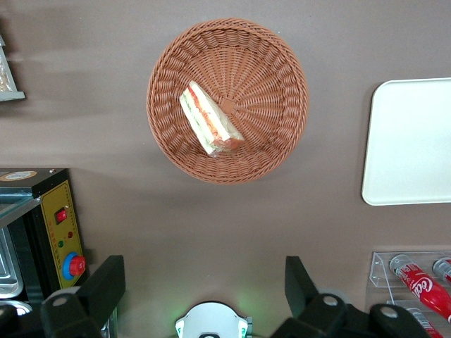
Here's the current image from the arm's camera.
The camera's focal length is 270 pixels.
end effector lateral offset to the basket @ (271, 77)	right by 98 mm
fingers to the basket forward along the tool axis	385 mm
wrist image vertical delta from the gripper's centerline to the basket	up by 171 mm
